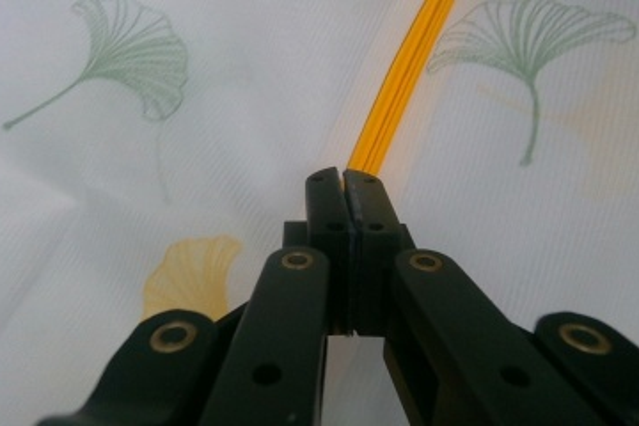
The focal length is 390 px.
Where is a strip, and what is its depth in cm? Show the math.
Pixel: (394, 84)
Opposite edges: (386, 77), (414, 90)
Size in pixels = √((414 − 386)² + (90 − 77)²) = 31 px
Physical size ≈ 1.0 cm
Depth = focal length × physical size / size in pixels = 390 × 1.0 / 31 = 12.6 cm
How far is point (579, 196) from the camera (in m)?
0.122
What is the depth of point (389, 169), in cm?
12.4
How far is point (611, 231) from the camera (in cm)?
11.9
